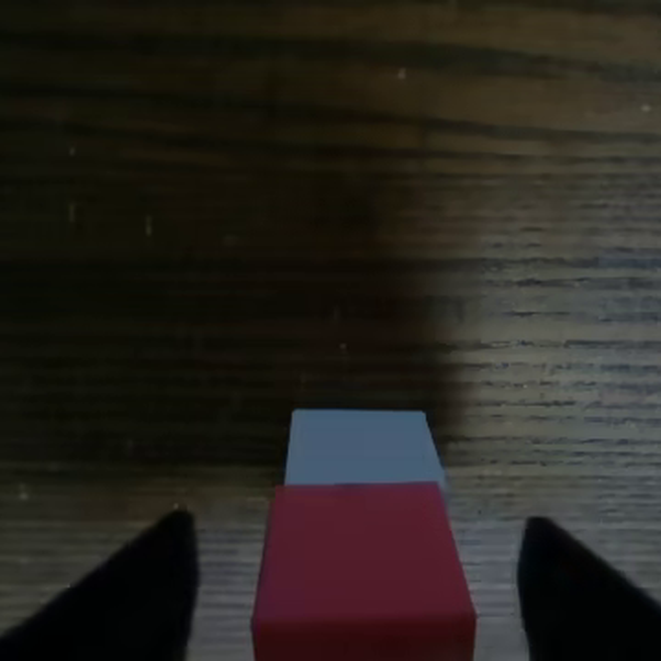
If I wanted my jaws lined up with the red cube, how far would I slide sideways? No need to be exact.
right by 2 mm
